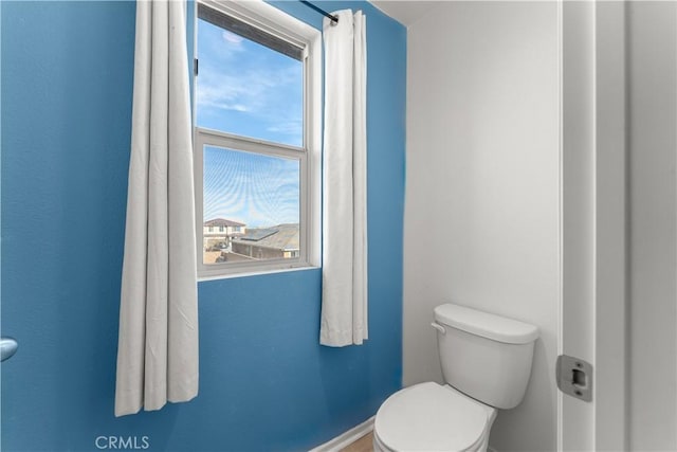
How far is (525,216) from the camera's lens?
135 cm

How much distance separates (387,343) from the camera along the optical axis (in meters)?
1.78

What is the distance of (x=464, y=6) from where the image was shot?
5.15ft

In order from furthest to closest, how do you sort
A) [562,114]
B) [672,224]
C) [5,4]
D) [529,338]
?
[529,338] → [5,4] → [562,114] → [672,224]

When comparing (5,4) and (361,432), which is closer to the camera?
(5,4)

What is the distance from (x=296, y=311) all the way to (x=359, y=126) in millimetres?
957

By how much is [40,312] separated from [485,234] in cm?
175

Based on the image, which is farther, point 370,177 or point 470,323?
point 370,177

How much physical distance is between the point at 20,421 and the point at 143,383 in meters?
0.30

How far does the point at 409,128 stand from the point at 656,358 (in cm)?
170

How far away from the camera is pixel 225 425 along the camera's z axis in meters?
1.18

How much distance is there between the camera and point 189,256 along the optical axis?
98cm

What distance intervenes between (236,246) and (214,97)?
65cm

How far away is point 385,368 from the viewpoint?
69.7 inches

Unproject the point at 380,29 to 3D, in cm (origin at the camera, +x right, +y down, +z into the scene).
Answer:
(24, -115, 171)

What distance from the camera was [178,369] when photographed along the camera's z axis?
3.15 ft

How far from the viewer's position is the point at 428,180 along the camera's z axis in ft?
5.69

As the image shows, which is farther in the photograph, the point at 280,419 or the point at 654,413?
the point at 280,419

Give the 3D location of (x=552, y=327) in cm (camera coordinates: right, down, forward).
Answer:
(92, 44, 126)

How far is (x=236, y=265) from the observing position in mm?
1296

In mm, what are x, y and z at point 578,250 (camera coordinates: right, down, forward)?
(311, 32, 379)

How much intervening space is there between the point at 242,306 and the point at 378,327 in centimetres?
86

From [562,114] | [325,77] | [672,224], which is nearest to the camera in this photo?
[672,224]
